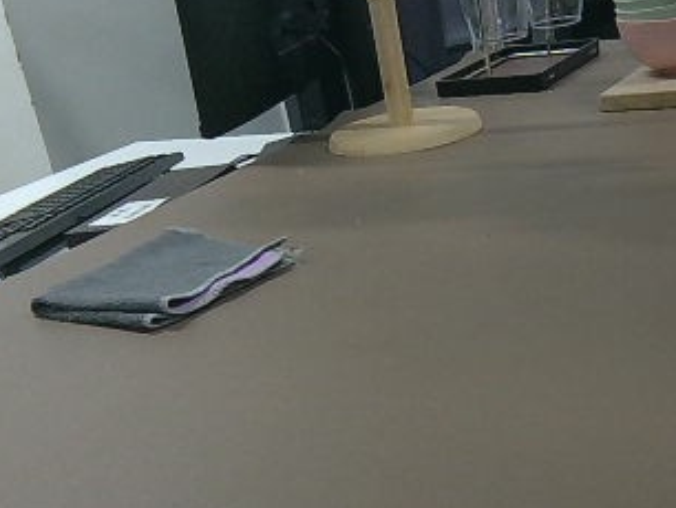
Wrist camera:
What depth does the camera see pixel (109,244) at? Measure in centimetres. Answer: 82.0 cm
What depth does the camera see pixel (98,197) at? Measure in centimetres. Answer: 134.9 cm
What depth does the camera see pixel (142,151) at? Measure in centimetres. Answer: 175.7 cm
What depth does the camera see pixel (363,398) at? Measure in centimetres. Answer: 46.8 cm
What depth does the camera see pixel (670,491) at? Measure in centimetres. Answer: 34.5 cm
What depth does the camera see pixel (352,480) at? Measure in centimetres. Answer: 40.2 cm
